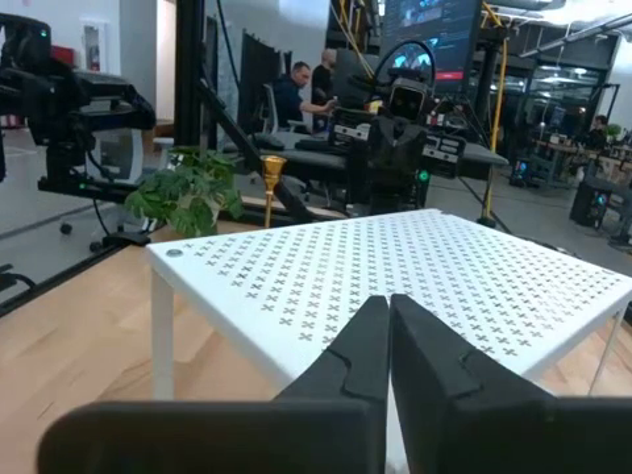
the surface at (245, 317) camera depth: 0.211 meters
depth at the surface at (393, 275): 0.285 meters
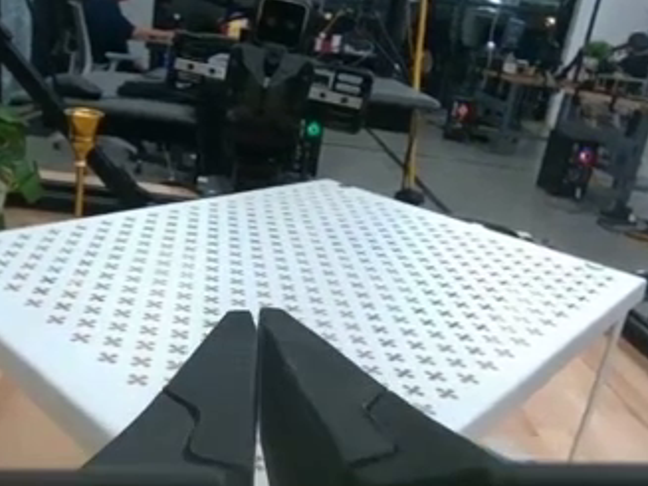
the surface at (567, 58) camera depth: 5.587 meters
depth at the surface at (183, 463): 0.058 meters
